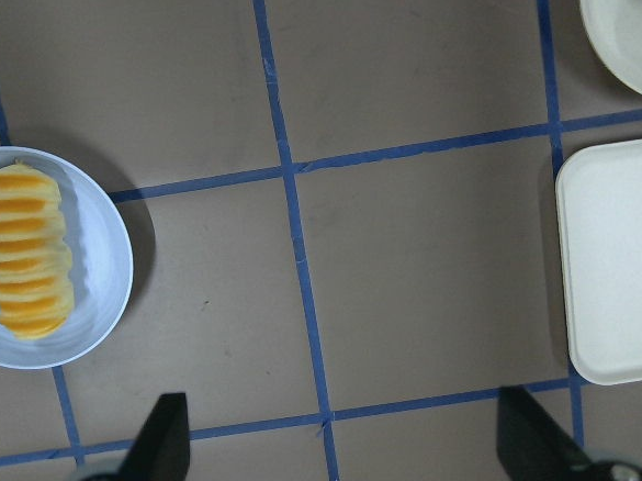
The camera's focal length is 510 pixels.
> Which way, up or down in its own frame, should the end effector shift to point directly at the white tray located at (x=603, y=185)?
up
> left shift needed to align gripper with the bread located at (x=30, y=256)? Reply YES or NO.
YES
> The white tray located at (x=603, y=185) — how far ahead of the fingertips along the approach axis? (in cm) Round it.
30 centimetres
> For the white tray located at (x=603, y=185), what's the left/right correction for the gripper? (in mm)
right 257 millimetres
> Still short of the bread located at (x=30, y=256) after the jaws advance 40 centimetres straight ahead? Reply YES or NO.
NO
